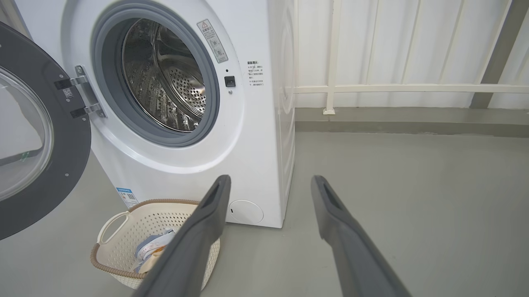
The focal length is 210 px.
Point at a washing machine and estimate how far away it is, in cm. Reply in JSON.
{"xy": [140, 100], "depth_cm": 59.6}
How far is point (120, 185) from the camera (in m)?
0.68
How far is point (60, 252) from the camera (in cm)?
63.4
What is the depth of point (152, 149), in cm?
57.9
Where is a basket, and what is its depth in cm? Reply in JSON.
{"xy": [158, 213], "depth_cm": 62.0}
